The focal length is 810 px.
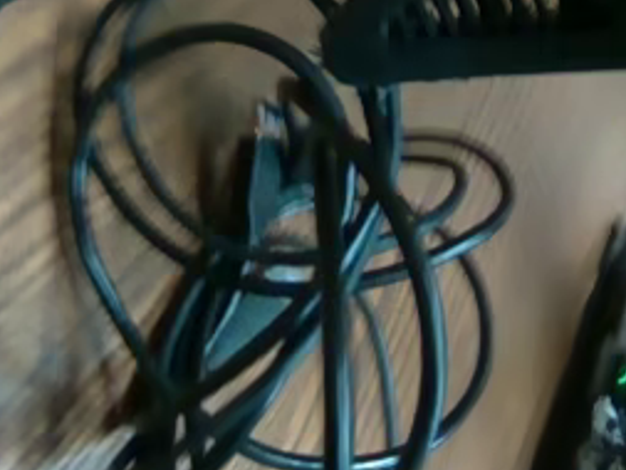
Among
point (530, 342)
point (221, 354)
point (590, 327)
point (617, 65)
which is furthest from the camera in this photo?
point (590, 327)

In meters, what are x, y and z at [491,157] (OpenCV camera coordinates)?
(0.089, -0.040, 0.405)

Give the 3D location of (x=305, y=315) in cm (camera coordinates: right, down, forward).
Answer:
(-0.2, 2.1, 22.1)

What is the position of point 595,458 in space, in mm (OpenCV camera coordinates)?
(159, 126, 469)

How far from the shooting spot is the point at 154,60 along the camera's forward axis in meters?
0.22

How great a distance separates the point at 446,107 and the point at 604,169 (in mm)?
230

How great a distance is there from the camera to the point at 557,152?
482 millimetres

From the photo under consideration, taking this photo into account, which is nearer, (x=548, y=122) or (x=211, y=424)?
(x=211, y=424)

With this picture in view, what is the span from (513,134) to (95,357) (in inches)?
11.18

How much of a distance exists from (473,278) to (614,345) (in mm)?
173

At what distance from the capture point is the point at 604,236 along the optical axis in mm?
551

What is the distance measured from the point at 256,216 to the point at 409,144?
117mm

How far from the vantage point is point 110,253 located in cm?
21.5

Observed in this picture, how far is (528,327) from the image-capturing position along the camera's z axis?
44.4 cm

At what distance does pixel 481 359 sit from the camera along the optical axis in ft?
1.31

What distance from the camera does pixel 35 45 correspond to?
0.19 metres

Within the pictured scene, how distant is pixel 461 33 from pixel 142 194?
100 mm

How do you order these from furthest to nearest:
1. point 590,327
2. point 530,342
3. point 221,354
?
point 590,327, point 530,342, point 221,354

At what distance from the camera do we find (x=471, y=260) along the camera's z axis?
388 millimetres

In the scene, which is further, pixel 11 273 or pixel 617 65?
pixel 11 273

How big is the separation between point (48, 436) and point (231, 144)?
101mm

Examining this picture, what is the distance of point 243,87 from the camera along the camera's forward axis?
0.839 feet

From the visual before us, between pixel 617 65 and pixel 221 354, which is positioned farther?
pixel 221 354
